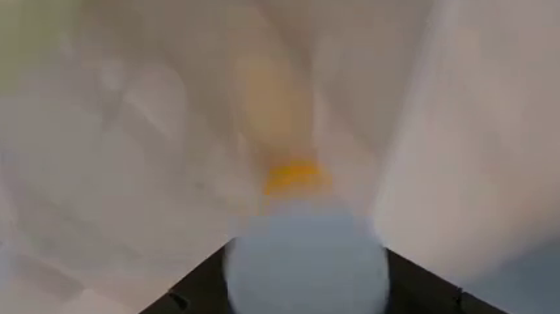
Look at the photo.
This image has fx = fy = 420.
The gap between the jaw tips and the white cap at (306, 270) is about 37 millimeters.
